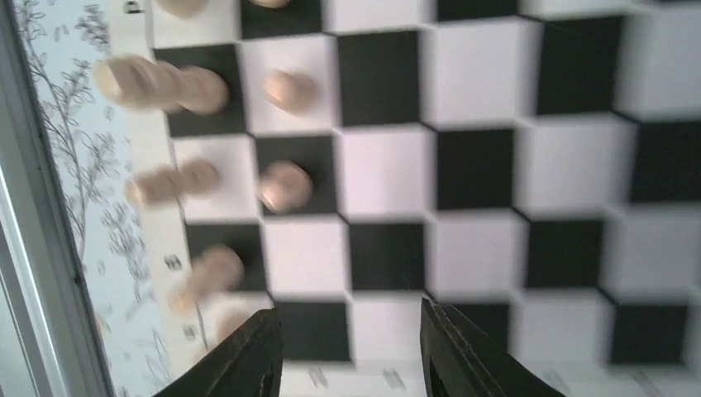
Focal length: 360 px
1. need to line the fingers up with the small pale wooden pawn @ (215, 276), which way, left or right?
Left
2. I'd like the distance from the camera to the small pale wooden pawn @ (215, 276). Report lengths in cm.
14.4 centimetres
